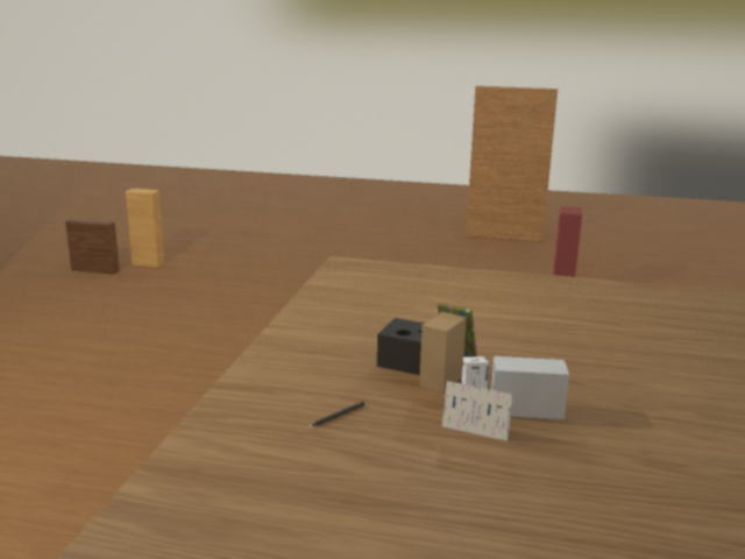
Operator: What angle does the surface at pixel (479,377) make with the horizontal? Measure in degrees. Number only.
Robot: 90
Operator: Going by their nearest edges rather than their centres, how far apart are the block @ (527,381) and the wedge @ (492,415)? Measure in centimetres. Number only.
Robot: 5
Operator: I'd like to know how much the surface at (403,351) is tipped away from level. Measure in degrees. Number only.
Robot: 90
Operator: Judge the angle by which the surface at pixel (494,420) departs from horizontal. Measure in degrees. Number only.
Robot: 79
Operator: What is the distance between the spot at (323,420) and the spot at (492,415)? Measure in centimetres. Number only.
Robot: 25
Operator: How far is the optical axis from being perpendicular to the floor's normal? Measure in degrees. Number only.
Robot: 19
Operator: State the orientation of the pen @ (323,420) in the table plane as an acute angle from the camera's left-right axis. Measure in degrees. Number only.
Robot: 43
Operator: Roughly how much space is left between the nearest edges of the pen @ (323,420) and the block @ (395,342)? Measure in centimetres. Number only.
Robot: 14
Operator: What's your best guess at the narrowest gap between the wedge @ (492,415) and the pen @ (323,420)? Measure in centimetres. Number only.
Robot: 13
